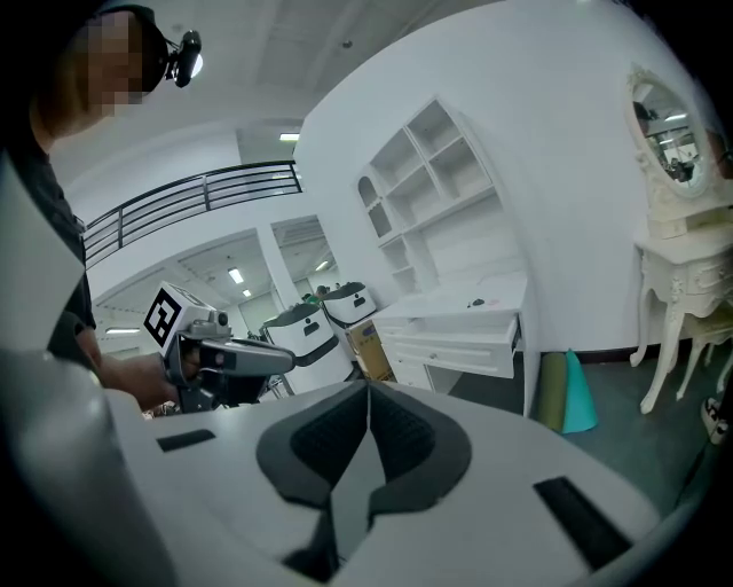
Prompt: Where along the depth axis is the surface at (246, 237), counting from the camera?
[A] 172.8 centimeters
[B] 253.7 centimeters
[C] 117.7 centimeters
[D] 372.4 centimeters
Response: B

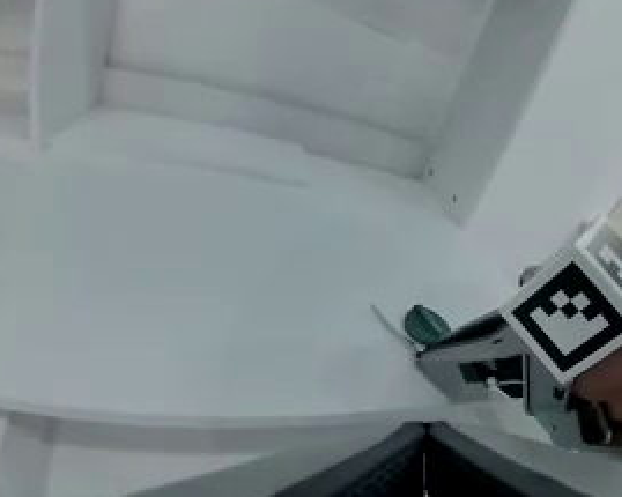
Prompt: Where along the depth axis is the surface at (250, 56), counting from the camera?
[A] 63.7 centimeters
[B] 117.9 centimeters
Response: A

